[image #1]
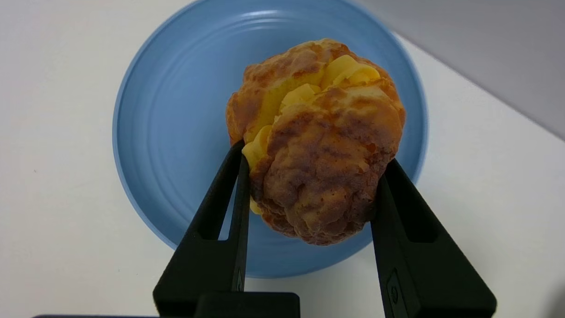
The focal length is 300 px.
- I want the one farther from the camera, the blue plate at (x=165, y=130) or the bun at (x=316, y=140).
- the blue plate
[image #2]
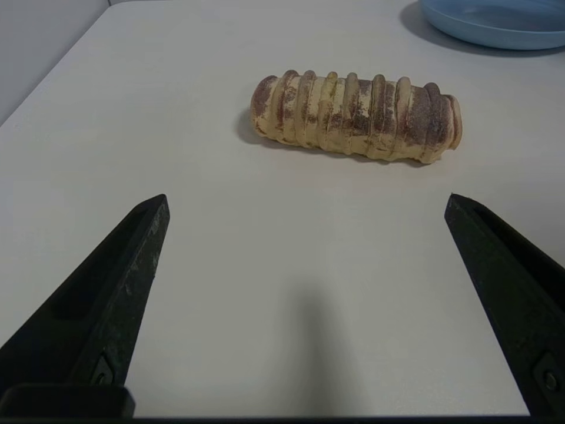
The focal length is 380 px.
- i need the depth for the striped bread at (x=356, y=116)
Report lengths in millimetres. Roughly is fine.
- About 248 millimeters from the camera.
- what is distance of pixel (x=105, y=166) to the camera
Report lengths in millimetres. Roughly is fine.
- Around 273 millimeters.
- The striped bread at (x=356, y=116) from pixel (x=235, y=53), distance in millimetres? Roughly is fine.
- Close to 207 millimeters.
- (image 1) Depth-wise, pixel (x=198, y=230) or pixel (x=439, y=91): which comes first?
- Pretty sure it's pixel (x=198, y=230).
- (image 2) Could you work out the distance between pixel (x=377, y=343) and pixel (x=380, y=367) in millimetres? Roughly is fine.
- Close to 11 millimeters.
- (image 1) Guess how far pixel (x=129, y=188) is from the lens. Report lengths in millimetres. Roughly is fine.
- Looks like 194 millimeters.
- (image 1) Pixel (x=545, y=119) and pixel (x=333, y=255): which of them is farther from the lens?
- Probably pixel (x=545, y=119).
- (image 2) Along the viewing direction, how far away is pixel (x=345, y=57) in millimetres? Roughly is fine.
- Maybe 380 millimeters.
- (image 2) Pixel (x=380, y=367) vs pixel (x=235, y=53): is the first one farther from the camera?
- No
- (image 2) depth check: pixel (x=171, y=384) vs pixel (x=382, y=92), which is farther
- Pixel (x=382, y=92) lies farther out.
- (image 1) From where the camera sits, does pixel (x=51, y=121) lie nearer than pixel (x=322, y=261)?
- No
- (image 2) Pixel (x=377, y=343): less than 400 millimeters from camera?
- Yes
